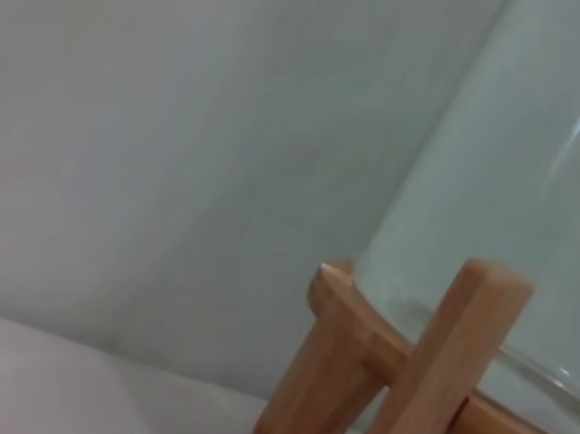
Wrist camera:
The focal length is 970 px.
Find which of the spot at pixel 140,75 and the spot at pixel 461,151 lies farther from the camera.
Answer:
The spot at pixel 140,75.
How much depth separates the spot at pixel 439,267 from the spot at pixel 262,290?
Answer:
15.9 cm.
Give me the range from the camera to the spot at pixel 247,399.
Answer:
48.3 cm.
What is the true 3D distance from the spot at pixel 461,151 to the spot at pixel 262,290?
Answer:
18.2 cm.
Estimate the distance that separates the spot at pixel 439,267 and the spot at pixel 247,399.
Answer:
19.3 cm.
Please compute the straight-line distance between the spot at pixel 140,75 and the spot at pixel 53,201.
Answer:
6.7 cm.
